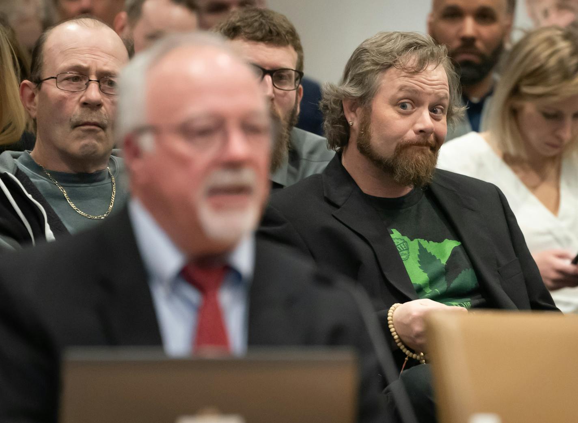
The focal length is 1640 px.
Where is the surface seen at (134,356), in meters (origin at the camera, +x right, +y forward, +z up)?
(-0.20, 2.07, -0.18)

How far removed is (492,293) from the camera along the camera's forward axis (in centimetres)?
483

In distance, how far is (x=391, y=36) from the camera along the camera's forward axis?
5.22 m

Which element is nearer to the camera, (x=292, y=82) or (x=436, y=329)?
(x=436, y=329)

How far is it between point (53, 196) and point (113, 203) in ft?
0.85

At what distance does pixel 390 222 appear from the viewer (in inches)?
195

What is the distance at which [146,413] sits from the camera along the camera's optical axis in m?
2.09

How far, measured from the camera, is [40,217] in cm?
456

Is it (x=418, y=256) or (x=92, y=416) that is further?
(x=418, y=256)

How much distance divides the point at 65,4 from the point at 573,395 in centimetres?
519

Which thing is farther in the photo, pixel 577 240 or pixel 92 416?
pixel 577 240

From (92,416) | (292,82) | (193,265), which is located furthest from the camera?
(292,82)

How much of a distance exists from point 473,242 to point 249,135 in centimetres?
266

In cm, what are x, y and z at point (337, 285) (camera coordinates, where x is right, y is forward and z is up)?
(8, 272, -12)

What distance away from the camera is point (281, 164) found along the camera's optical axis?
5773mm

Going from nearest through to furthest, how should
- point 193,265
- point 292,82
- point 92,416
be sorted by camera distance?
point 92,416
point 193,265
point 292,82

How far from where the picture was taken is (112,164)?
554 centimetres

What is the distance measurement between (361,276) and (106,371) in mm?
2620

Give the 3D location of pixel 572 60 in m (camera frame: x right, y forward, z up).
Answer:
(1.11, 6.43, 0.59)

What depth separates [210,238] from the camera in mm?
2391

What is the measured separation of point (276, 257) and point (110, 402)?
697mm

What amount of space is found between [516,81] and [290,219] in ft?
6.75

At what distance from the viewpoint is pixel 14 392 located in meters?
2.35
